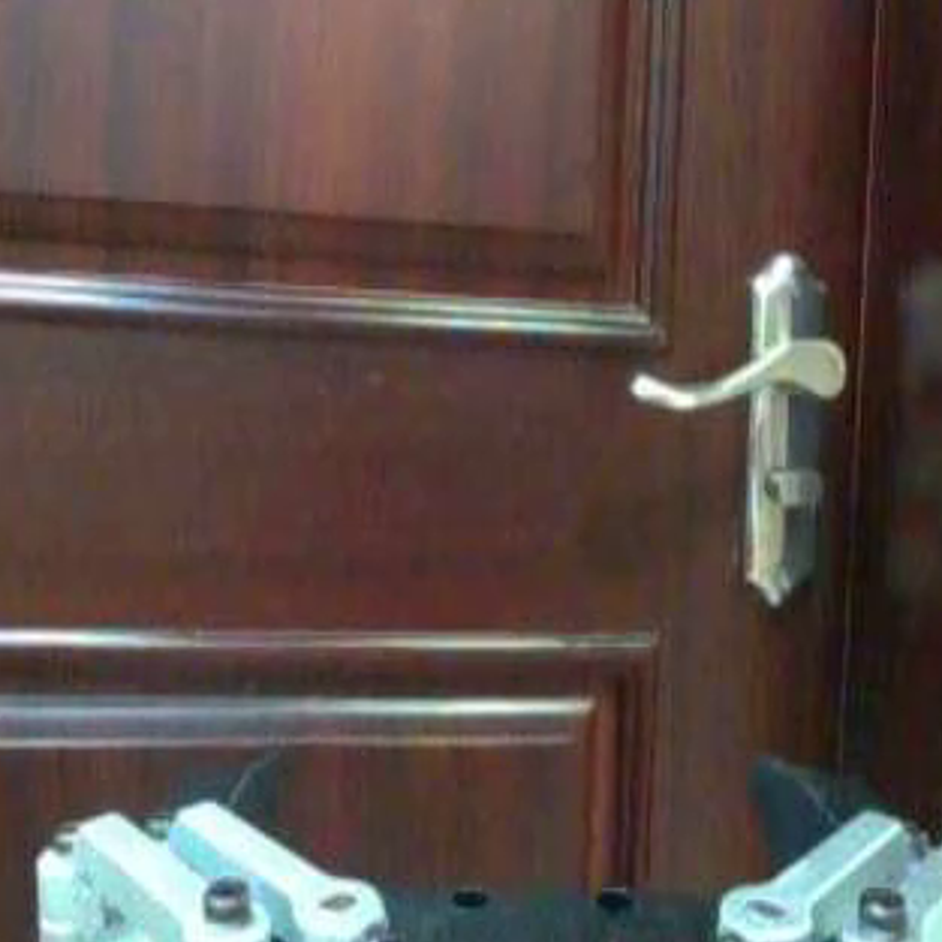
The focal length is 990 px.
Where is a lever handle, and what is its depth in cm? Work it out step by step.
Location: (808, 365)
Edges: (632, 385), (845, 366)
Apparent size = sqrt((845 - 632)**2 + (385 - 366)**2) = 214 px
Actual size ~ 11.8 cm
Distance from the camera = focal length * actual size / apparent size = 990 * 11.8 / 214 = 54.6 cm
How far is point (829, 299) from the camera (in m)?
0.57
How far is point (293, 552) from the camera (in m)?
0.54
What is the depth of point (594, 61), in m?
0.55
